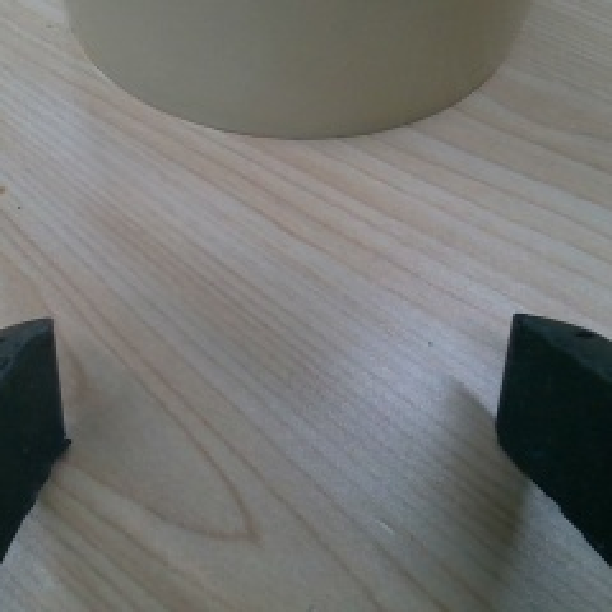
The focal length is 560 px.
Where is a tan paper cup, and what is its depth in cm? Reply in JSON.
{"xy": [297, 70], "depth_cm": 12.0}
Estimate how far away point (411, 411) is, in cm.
10.3
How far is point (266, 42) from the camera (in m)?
0.115
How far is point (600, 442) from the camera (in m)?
0.067
